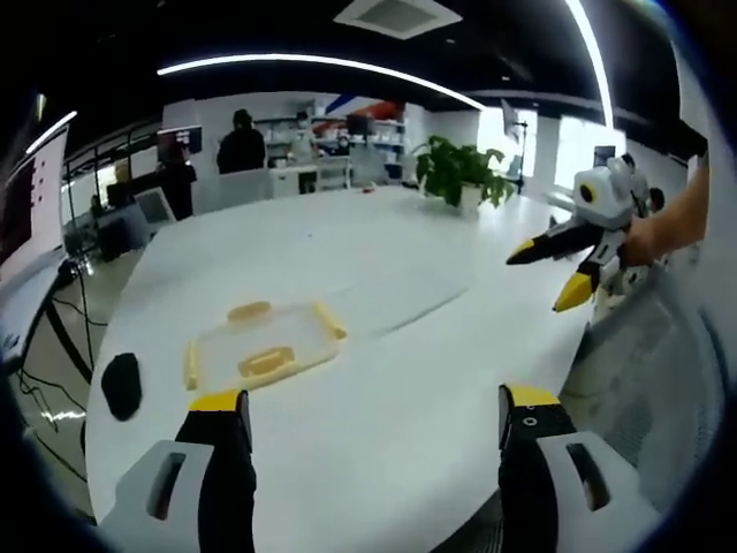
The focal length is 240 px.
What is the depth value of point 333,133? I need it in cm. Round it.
452 cm
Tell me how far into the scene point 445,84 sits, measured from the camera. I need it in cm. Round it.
406 cm
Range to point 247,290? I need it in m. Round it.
0.37 m
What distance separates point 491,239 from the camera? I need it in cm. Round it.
64 cm
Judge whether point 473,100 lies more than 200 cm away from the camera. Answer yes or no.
Yes
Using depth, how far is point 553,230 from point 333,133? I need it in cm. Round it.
534 cm
